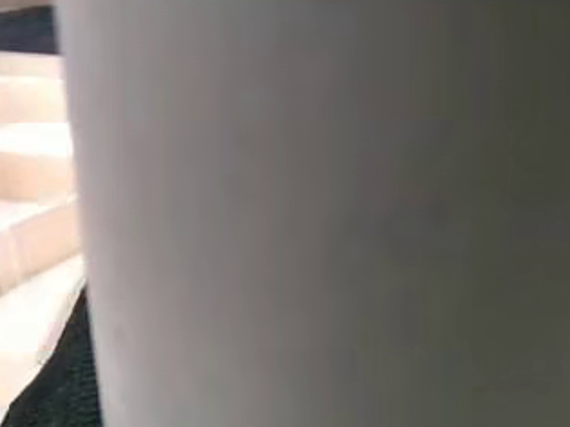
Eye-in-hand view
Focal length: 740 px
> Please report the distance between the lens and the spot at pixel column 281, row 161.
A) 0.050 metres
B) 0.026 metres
A
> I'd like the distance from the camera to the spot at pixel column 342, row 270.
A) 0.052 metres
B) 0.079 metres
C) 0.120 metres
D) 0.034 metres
A
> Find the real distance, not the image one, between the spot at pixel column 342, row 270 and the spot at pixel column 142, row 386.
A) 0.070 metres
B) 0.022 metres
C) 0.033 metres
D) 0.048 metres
B
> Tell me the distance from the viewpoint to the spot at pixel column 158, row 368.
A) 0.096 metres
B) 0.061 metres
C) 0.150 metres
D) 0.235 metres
B
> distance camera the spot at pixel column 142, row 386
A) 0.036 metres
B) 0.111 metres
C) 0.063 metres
C
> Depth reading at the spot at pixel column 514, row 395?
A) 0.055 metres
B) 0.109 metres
A
